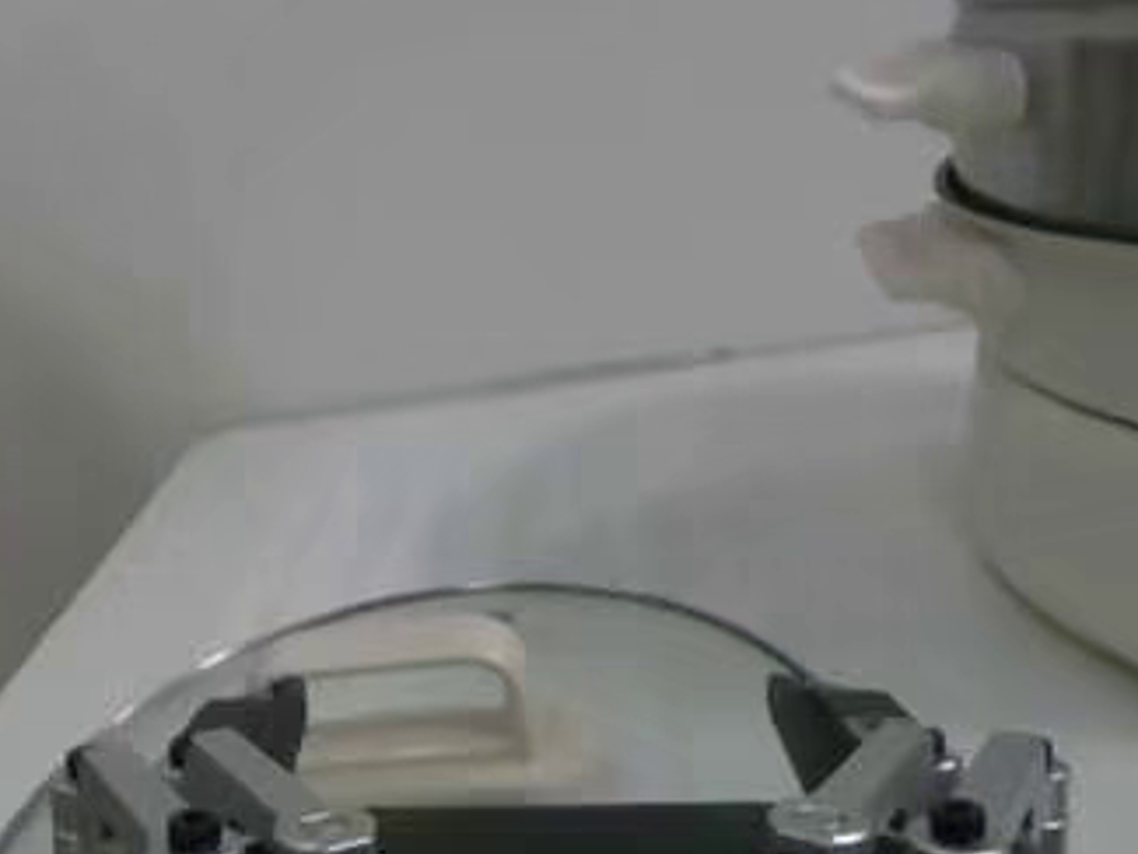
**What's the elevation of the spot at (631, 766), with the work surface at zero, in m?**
0.000 meters

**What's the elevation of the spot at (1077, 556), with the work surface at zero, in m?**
0.041 meters

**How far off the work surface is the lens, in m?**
0.245 meters

